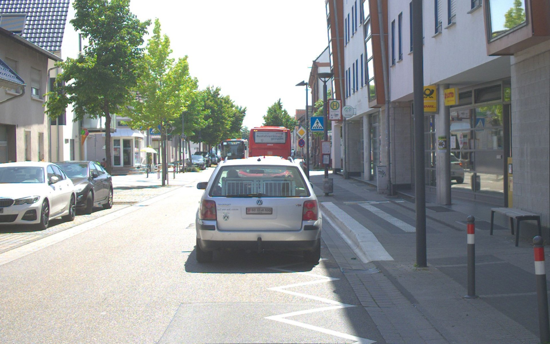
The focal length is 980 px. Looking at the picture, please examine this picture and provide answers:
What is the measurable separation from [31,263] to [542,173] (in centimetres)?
794

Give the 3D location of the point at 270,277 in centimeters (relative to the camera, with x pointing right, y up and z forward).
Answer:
(-3, -134, 1210)

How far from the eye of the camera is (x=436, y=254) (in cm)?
1414

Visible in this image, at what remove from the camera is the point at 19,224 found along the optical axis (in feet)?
66.4

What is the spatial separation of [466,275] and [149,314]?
176 inches

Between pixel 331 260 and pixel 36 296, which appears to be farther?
pixel 331 260

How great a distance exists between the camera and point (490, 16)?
18.9 metres

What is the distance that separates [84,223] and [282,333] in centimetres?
1507

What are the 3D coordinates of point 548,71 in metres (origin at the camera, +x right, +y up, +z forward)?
(4.18, 1.47, 14.91)

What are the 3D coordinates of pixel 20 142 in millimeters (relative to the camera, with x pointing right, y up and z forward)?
(-9920, 998, 38580)

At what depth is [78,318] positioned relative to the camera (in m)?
9.29

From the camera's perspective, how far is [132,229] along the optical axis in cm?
2059

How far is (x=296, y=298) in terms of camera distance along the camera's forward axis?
1048cm

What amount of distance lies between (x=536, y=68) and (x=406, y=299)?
6557 millimetres

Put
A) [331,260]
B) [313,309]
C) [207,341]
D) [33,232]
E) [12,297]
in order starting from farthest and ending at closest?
[33,232] → [331,260] → [12,297] → [313,309] → [207,341]

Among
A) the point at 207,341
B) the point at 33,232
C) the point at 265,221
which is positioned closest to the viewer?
the point at 207,341

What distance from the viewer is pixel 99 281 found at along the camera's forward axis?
11926 mm

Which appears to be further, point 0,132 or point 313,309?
point 0,132

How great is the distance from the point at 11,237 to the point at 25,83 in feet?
52.6

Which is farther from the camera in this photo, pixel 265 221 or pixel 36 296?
pixel 265 221

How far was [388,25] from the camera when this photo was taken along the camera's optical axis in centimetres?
3348

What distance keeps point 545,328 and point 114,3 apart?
84.4ft

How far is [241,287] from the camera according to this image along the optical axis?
11458mm
